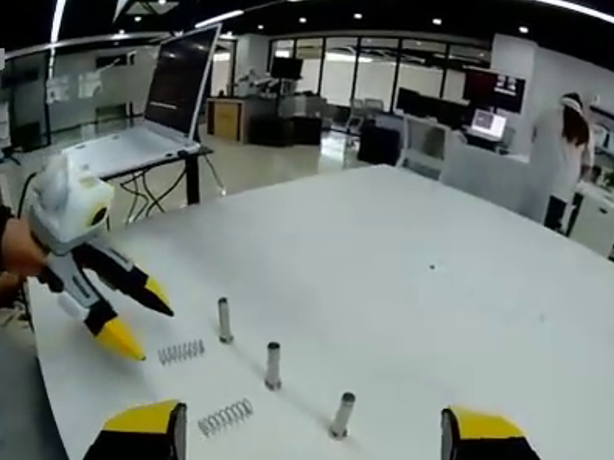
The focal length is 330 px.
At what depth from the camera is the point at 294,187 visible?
0.884 meters

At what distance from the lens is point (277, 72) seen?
184.67 inches

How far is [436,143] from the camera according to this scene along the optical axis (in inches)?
97.96

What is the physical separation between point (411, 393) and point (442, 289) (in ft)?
0.757

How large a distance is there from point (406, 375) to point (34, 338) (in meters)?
0.472

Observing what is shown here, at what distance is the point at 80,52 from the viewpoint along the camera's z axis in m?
3.985

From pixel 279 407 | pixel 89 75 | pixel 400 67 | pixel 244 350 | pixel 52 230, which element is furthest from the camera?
pixel 400 67

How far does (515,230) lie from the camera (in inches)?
31.00

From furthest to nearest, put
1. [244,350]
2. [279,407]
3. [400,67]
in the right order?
1. [400,67]
2. [244,350]
3. [279,407]

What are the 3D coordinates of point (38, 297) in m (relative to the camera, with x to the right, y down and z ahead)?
(-0.415, 0.089, 0.375)

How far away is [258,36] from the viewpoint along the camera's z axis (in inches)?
224.79

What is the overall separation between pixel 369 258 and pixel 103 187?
43.0cm

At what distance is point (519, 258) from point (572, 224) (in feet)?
7.292

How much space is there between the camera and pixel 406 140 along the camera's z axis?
2688mm

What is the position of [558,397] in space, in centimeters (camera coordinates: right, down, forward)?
(32.2, 19.9, 28.5)

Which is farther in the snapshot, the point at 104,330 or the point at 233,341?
the point at 233,341

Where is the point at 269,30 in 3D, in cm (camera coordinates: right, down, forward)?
(-73.0, -401.8, 569.6)

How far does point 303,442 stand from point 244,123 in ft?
17.143

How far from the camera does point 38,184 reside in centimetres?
21.3

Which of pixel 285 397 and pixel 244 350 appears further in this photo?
pixel 244 350

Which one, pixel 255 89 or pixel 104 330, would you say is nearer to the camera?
pixel 104 330

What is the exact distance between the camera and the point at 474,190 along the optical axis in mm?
1139

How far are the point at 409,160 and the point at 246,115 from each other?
3.201 metres
